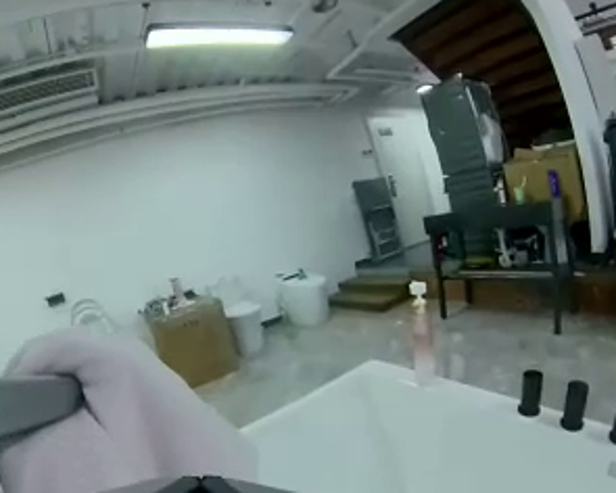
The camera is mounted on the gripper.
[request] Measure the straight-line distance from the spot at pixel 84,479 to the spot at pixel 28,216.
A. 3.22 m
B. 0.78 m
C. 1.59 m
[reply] A
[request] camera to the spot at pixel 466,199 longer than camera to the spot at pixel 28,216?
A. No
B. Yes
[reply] B
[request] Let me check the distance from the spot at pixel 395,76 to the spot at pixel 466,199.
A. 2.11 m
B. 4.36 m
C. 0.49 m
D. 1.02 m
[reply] A
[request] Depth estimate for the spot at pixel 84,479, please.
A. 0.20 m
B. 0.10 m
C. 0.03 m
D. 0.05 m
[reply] B
